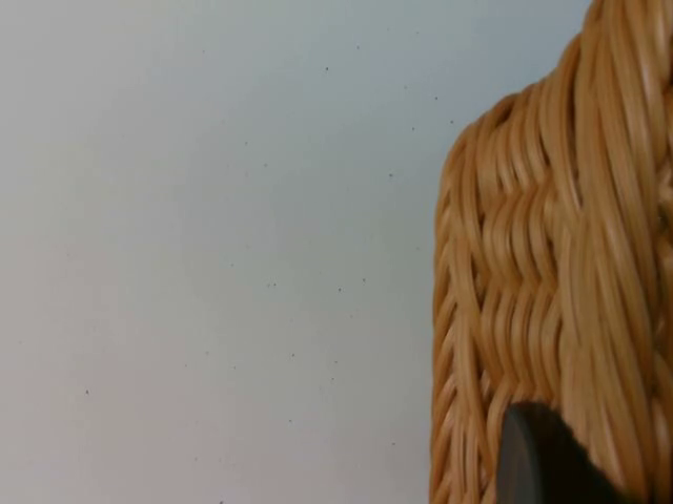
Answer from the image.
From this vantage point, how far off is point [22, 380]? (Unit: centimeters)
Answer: about 22.9 centimeters
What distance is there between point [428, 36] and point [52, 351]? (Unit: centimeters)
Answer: about 24.0 centimeters
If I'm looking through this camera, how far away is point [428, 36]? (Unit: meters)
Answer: about 0.344 meters
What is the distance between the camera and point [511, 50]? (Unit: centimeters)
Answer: about 37.0 centimeters
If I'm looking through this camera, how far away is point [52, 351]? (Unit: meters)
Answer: about 0.235 meters
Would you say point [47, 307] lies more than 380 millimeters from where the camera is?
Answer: no
